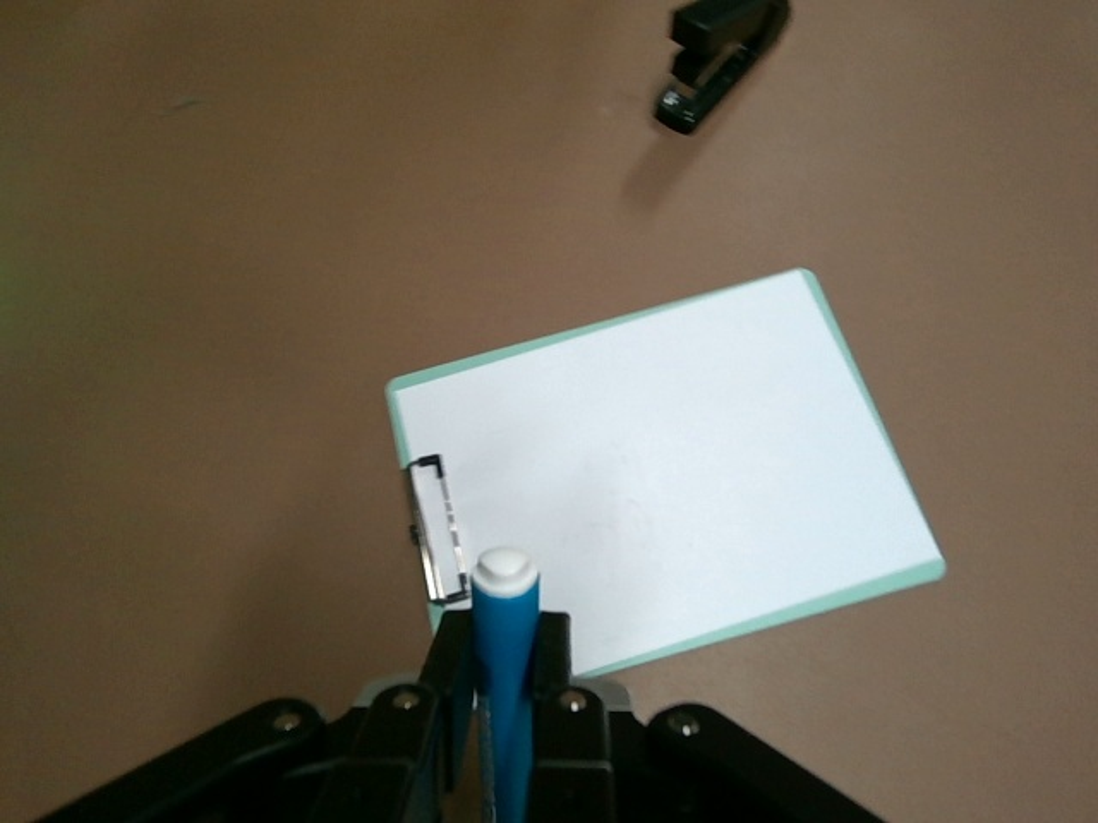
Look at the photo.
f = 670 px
Can I get the width of the clipboard at pixel column 692, row 467? Answer: Something like 307 mm.
Not the pixel distance, the real one: how far is the clipboard at pixel column 692, row 467 from the blue marker at pixel column 505, row 575? Answer: I'd say 304 mm.
Which has the larger distance to the camera, the clipboard at pixel column 692, row 467 or the blue marker at pixel column 505, row 575? Answer: I think the clipboard.
